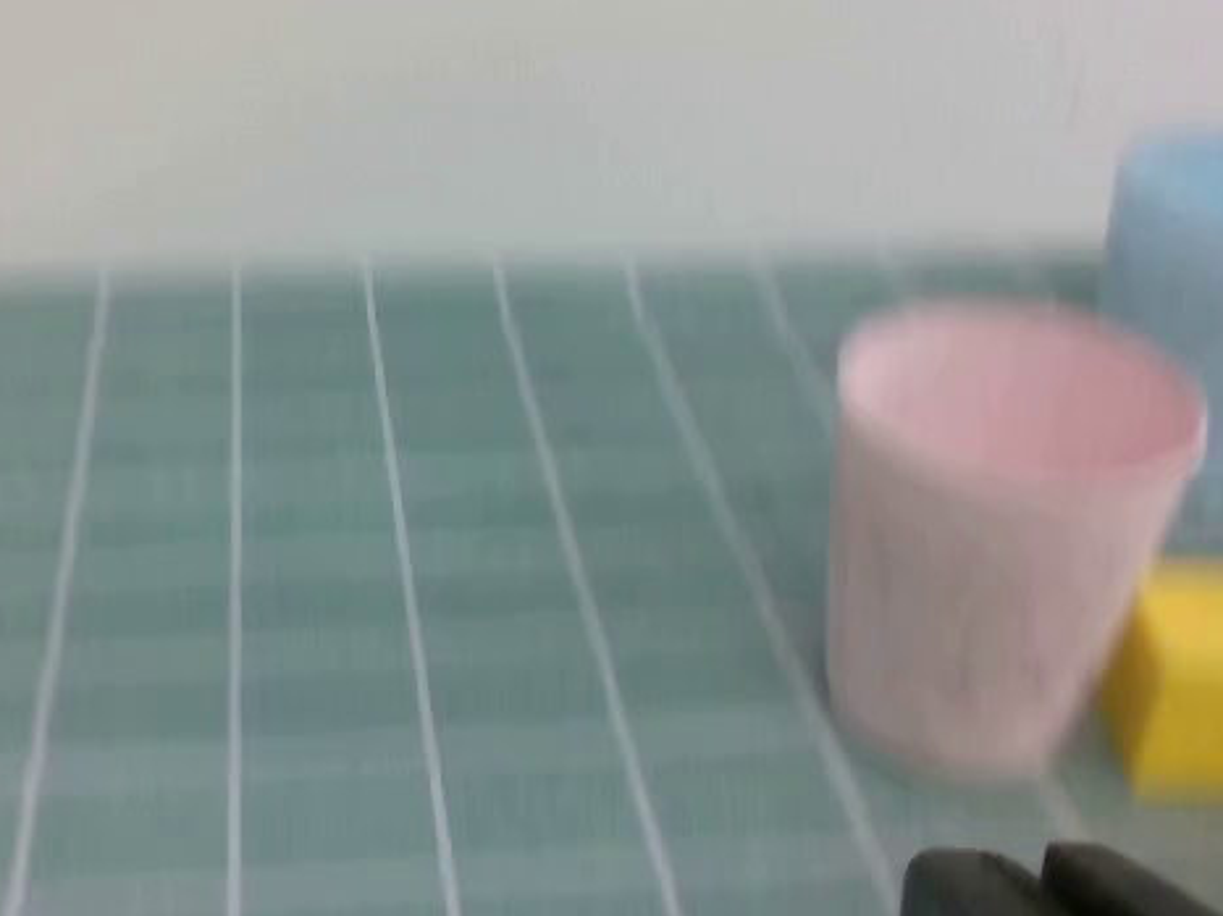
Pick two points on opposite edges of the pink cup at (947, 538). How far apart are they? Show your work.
Real size ≈ 7.0 cm
Endpoints: (834, 532), (1156, 550)
Apparent size = sqrt((1156 - 834)^2 + (550 - 532)^2) = 323 px
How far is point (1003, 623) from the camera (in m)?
0.36
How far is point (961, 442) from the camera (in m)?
0.40
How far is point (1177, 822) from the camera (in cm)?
36.6
